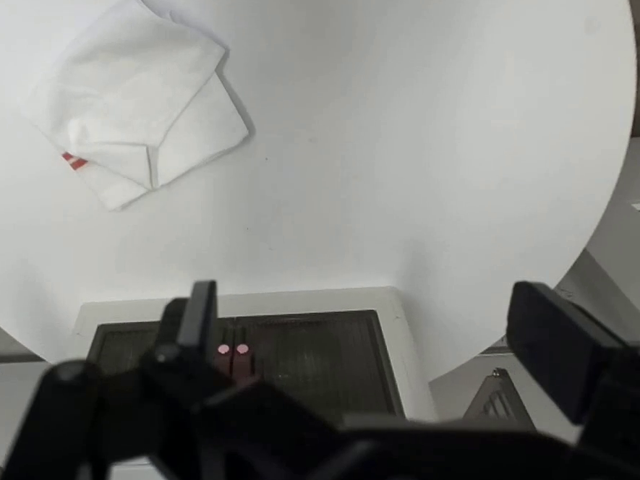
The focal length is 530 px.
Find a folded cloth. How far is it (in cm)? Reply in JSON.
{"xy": [137, 90], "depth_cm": 64.4}
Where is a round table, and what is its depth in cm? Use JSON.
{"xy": [411, 126], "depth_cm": 66.2}
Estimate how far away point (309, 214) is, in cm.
74.0
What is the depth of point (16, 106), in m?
0.67
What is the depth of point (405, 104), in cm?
64.8
